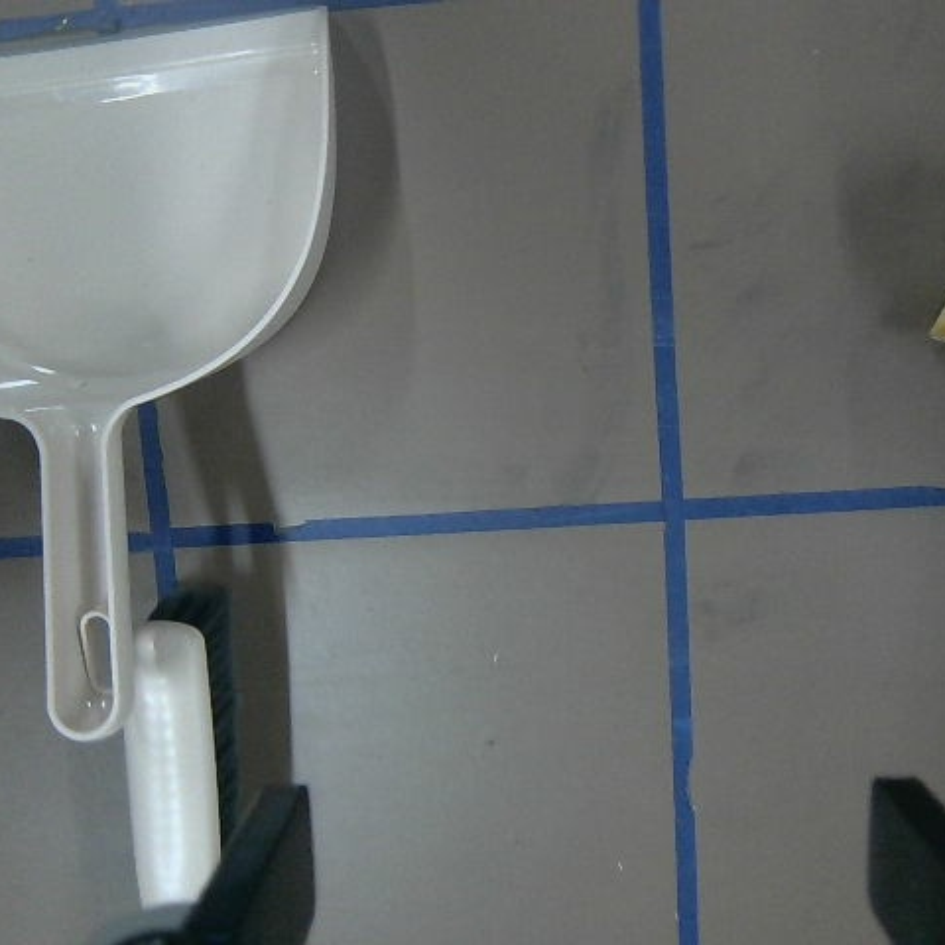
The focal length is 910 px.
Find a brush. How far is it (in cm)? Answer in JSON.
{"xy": [184, 770], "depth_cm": 38.5}
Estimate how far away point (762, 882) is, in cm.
43.9
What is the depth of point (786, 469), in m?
0.419
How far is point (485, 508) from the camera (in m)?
0.427
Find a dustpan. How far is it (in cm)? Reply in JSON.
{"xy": [105, 219], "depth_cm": 41.7}
